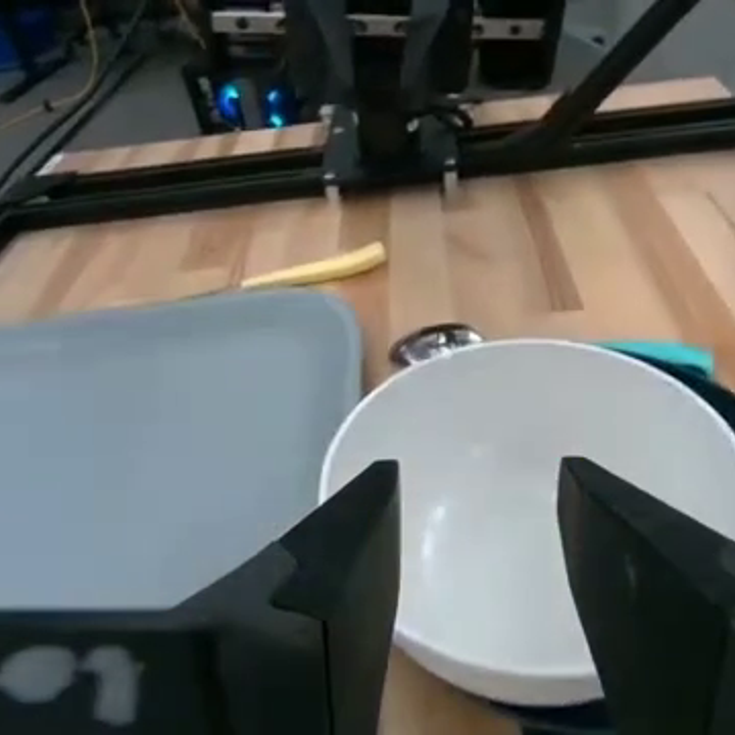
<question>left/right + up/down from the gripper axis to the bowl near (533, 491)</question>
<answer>3.8cm right, 9.4cm down.</answer>
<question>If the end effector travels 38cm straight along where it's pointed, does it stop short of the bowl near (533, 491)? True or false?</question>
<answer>False.</answer>
